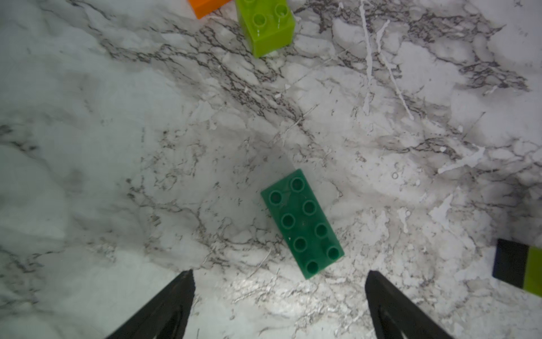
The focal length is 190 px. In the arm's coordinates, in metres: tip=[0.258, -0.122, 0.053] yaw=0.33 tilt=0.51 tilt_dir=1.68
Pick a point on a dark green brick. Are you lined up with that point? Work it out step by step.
Dark green brick: pixel (302, 225)
Where the gripper would land: (269, 246)
Offset right in the picture ≈ 0.020 m
Offset up in the picture ≈ 0.018 m
Picture right, in the arm's axes = (cos(yaw), sin(yaw)) = (cos(0.33), sin(0.33)) = (0.946, 0.324)
Picture up, in the arm's axes = (-sin(yaw), cos(yaw)) = (-0.324, 0.946)
Move = offset right * picture right + offset up * picture up = 0.020 * (0.946, 0.324) + 0.018 * (-0.324, 0.946) = (0.013, 0.024) m
Goal = tip + move = (0.258, -0.122) + (0.013, 0.024) = (0.271, -0.098) m
Length of the move = sqrt(0.013^2 + 0.024^2) = 0.027 m
Lined up (within 0.02 m)? 0.027 >= 0.02, so no
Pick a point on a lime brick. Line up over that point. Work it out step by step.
Lime brick: pixel (267, 26)
Where the gripper would land: (269, 246)
Offset right in the picture ≈ -0.003 m
Offset up in the picture ≈ 0.140 m
Picture right, in the arm's axes = (cos(yaw), sin(yaw)) = (cos(0.33), sin(0.33)) = (0.946, 0.324)
Picture up, in the arm's axes = (-sin(yaw), cos(yaw)) = (-0.324, 0.946)
Move = offset right * picture right + offset up * picture up = -0.003 * (0.946, 0.324) + 0.140 * (-0.324, 0.946) = (-0.048, 0.131) m
Goal = tip + move = (0.258, -0.122) + (-0.048, 0.131) = (0.210, 0.009) m
Length of the move = sqrt((-0.048)^2 + 0.131^2) = 0.140 m
Already lined up (within 0.02 m)? 0.140 >= 0.02, so no
